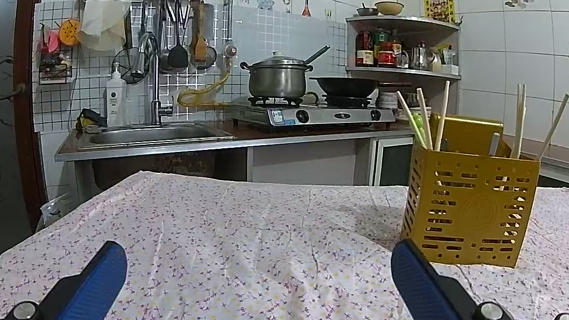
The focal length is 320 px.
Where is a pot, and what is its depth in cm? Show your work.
Pixel: (273, 77)
Edges: (285, 56), (290, 98)
Span in pixels = √((290 − 285)² + (98 − 56)²) = 42 px
Actual span ≈ 17.6 cm
Distance = focal length × actual span ÷ span in pixels = 320 × 17.6 ÷ 42 = 134.1 cm
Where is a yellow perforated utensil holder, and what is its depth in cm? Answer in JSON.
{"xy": [469, 204], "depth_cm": 29.3}
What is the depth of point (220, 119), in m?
1.61
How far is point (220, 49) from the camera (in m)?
1.53
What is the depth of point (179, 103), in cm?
145.4
